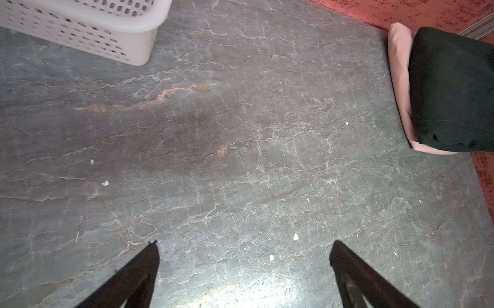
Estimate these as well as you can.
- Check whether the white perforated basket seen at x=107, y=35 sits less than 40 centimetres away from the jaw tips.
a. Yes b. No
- a. Yes
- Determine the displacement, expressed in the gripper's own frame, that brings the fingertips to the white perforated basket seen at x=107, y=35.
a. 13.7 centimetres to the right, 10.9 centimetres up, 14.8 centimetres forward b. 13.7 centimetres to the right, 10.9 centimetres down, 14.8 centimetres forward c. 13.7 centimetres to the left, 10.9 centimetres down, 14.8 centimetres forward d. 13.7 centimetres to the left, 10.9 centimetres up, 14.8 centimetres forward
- d. 13.7 centimetres to the left, 10.9 centimetres up, 14.8 centimetres forward
